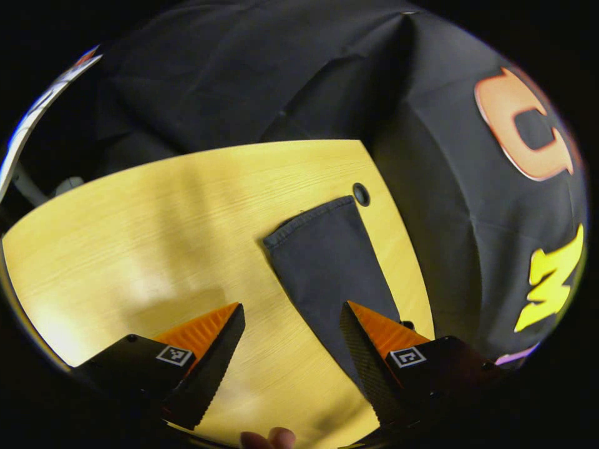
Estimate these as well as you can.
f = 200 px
the cuffs at [309, 216] to point [463, 168] dist: 34.7 cm
the wooden table at [150, 212] depth (from camera): 17.0 cm
distance camera to the cuffs at [309, 216]: 28.2 cm
